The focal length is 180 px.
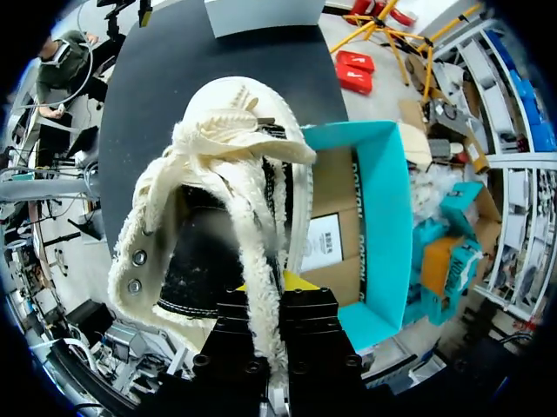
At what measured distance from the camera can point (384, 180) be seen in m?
0.275

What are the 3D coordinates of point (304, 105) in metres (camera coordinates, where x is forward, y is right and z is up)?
(0.353, 0.053, 0.219)

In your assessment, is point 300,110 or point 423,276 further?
point 423,276

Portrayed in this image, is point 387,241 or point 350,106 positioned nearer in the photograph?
point 387,241

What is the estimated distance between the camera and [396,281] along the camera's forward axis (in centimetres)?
27.1

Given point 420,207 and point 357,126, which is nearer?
point 357,126

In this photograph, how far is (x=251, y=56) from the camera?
1.088 ft

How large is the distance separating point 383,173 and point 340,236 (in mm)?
168

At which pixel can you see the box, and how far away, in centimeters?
[383,218], 29.4 centimeters

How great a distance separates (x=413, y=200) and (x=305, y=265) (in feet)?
3.724

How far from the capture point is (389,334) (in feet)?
0.864

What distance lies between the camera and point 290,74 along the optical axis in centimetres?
34.3

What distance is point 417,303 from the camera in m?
1.025

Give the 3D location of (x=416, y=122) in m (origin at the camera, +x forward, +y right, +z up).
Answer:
(1.043, 1.086, 0.673)

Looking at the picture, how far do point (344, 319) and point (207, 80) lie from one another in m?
0.649

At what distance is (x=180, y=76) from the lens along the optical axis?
0.323 meters

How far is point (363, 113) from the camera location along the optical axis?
43.79 inches

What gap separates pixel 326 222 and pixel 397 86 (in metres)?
1.603
